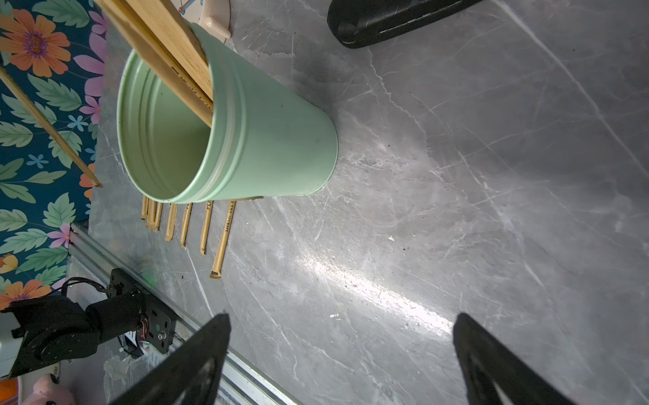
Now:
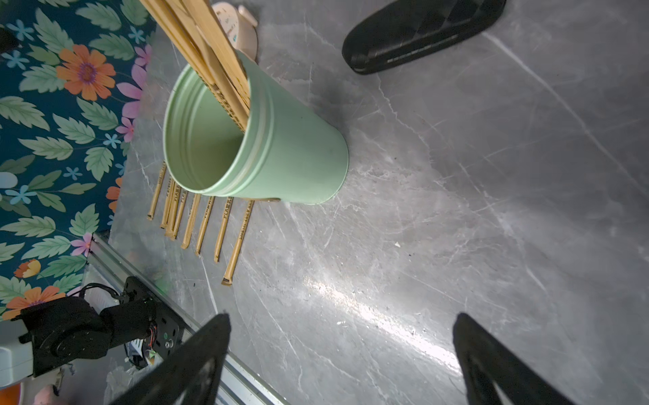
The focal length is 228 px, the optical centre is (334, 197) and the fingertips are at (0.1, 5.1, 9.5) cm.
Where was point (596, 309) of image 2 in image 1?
[593, 305]
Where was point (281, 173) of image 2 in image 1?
[261, 172]
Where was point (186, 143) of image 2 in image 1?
[147, 138]
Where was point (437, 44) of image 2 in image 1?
[438, 12]
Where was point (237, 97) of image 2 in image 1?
[193, 91]
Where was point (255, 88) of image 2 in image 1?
[218, 75]
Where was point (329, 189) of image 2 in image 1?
[317, 179]
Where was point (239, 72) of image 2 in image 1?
[197, 57]
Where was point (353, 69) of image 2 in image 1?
[340, 41]
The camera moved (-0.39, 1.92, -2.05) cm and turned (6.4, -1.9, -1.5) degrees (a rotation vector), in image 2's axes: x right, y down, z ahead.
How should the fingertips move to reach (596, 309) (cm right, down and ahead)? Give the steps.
Match in image 1: (593, 305)
Lens distortion: small
With the camera's turn undone = (593, 305) rotated by (-6.4, 1.9, 1.5) degrees = (626, 351)
Shift in y = 351 − 309 = 42 px
Pixels from centre = 351 − 197 = 154 px
Depth = (focal length × move down − pixels from centre × move ahead) / shift = (228 × 1.92 − 154 × (-2.05)) / 42 = (437.76 − (-315.7)) / 42 = 753.46 / 42 = 17.9 cm
Right of the camera ≈ 20.6 cm
Down from the camera ≈ 8.4 cm
Offset = (right, down, depth) − fingertips = (20.6, 8.4, 17.9) − (0.1, 5.1, 9.5) = (20.5, 3.3, 8.4) cm
Between the fingers? no
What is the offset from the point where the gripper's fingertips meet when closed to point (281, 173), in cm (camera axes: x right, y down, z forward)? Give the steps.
Match in image 1: (261, 172)
Lens distortion: small
With the camera's turn undone = (261, 172) rotated by (-6.4, 1.9, 1.5) degrees = (270, 196)
Shift in y = 196 − 173 = 23 px
Pixels from centre = 196 − 197 = -1 px
Depth = (focal length × move down − pixels from centre × move ahead) / shift = (228 × 1.92 − (-1) × (-2.05)) / 23 = (437.76 − 2.05) / 23 = 435.71 / 23 = 18.9 cm
Right of the camera ≈ -4.4 cm
Down from the camera ≈ -1.8 cm
Offset = (right, down, depth) − fingertips = (-4.4, -1.8, 18.9) − (0.1, 5.1, 9.5) = (-4.5, -6.9, 9.4) cm
Between the fingers? no
